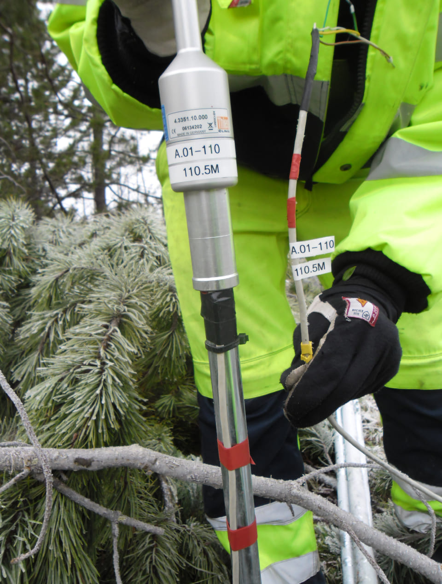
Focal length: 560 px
Q: What depth would a depth sensor at the camera report for the glove cuff at pixel (x=384, y=278)? No need to be exact.
A: That's 65 cm.
Q: i need the depth for the black cable tie at pixel (x=228, y=345)
No need to be exact.
A: About 55 cm from the camera.
Q: Camera distance of the black glove at pixel (x=345, y=346)? No need to be exact.
A: 60 cm from the camera.
Q: Can you tell me which is farther away, the spot at (x=318, y=194) or the cylindrical sensor body at pixel (x=198, y=123)?
A: the spot at (x=318, y=194)
Q: In this picture, how far from the camera is the spot at (x=392, y=9)? No need to be exact.
A: 65 cm.
Q: At what distance from the camera does the spot at (x=74, y=341) appear? No need to be exact.
A: Close to 91 cm.
